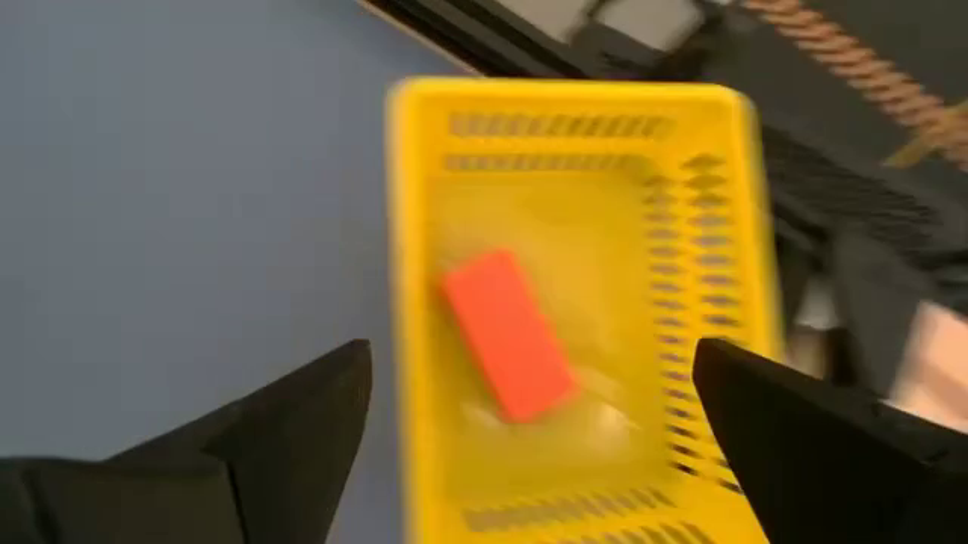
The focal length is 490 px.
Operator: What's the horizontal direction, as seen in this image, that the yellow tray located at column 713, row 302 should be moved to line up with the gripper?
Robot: left
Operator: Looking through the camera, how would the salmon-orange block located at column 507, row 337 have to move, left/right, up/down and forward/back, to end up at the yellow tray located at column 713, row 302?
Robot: right 7.5 cm, up 1.1 cm and forward 1.1 cm
